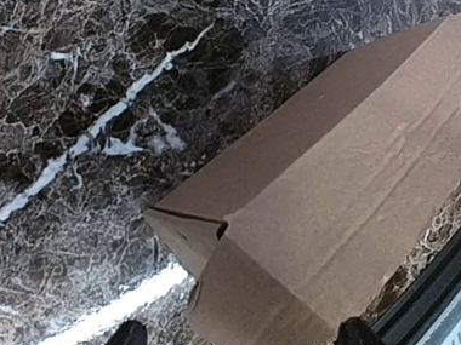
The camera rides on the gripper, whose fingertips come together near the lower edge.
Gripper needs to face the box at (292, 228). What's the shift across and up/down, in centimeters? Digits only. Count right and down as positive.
(1.4, -0.5)
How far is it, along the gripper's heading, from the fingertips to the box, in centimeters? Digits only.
3.9
